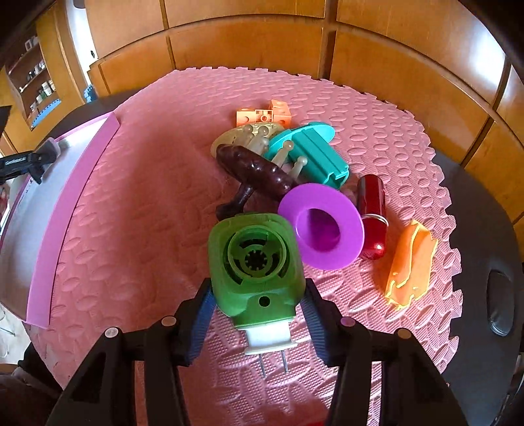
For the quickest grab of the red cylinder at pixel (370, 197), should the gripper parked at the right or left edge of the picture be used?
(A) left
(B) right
(B)
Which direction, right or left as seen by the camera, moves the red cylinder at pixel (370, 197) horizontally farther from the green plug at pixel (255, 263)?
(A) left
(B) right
(B)
